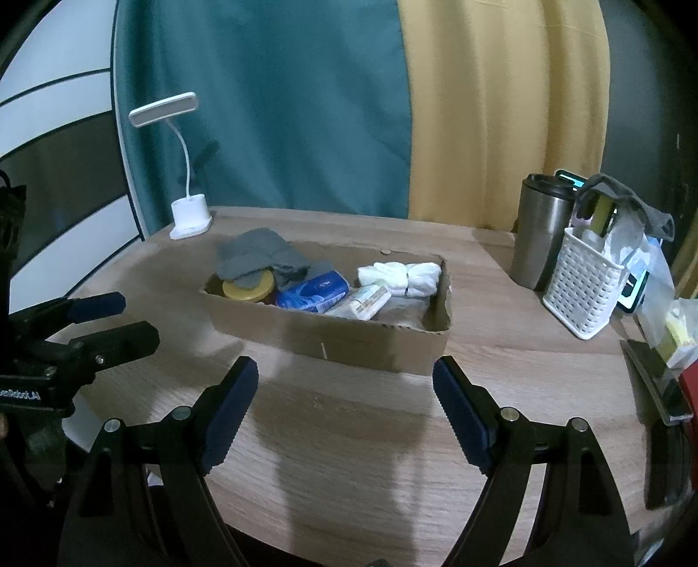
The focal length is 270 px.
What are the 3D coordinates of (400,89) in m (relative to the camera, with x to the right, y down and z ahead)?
(0.101, -0.363, 0.395)

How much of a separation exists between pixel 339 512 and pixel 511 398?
18.5 centimetres

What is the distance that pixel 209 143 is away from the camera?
1.799ft

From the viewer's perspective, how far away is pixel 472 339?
0.279 metres

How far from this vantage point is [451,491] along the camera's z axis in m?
0.149

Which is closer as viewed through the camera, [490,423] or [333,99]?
[490,423]

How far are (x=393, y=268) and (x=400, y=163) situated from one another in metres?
0.318

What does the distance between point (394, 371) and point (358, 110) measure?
1.522 ft

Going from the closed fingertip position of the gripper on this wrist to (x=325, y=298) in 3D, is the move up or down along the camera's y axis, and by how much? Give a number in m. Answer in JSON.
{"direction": "up", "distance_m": 0.024}

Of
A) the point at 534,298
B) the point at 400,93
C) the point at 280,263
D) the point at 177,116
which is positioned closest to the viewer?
the point at 280,263

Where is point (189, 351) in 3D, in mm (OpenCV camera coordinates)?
(-186, 79, 277)

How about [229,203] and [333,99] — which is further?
[229,203]

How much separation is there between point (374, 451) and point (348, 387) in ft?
0.228

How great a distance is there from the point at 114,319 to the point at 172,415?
0.410 meters

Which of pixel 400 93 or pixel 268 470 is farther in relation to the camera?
pixel 400 93

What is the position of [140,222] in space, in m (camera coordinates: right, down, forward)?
(-0.561, -0.172, 0.567)

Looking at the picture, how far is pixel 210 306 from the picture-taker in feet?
0.871

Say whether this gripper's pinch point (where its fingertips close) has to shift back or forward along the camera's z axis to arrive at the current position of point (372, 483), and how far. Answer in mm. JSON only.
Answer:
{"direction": "forward", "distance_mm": 35}

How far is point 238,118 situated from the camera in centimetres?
49.9

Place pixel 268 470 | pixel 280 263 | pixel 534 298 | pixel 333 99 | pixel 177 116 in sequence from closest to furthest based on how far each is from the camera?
pixel 268 470, pixel 280 263, pixel 534 298, pixel 333 99, pixel 177 116

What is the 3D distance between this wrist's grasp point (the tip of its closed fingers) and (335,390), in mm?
126

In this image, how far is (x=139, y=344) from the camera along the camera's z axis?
0.351 ft

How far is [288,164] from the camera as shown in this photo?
0.559 meters

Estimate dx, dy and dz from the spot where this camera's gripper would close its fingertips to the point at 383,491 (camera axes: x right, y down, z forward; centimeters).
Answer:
(2.7, 11.8, 2.8)

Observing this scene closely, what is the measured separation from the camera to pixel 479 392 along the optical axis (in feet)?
0.270

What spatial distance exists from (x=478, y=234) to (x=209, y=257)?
533 mm

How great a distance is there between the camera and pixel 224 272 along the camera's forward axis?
0.840 ft
